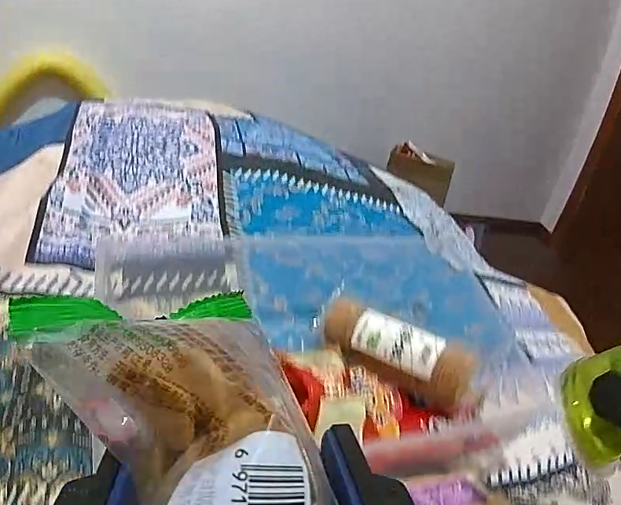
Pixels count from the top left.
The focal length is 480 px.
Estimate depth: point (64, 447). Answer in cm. About 23.4 cm.
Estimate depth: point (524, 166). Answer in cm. About 196.2 cm.
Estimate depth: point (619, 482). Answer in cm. About 28.4 cm.
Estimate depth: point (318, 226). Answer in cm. About 48.3 cm.
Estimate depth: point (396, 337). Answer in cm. About 29.0 cm.
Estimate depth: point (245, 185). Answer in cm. About 49.0 cm.
